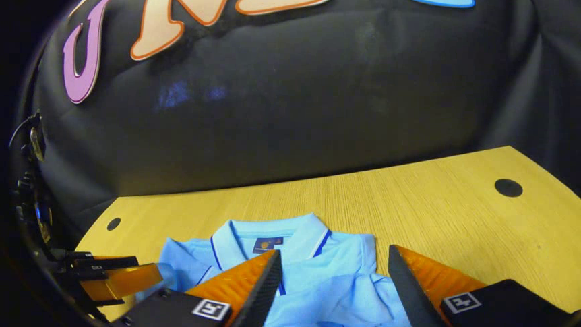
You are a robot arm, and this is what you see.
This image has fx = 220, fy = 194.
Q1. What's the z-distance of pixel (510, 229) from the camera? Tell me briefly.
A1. Close to 151 mm.

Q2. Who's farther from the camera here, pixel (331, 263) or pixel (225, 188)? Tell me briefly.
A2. Probably pixel (225, 188).

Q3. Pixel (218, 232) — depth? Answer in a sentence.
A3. Its depth is about 299 mm.

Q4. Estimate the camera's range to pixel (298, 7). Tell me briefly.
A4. Approximately 245 mm.

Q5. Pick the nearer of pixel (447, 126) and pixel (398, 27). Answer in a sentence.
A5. Pixel (398, 27) is the nearer one.

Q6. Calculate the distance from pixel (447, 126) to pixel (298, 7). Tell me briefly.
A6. Somewhere around 357 mm.

